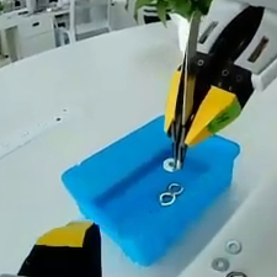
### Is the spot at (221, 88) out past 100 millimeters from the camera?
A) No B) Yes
B

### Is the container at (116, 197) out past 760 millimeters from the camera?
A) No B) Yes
A

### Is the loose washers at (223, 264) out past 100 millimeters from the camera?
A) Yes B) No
A

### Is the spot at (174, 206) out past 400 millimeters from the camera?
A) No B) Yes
A

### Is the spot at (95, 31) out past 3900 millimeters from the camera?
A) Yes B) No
B

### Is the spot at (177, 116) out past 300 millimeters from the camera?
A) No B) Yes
A

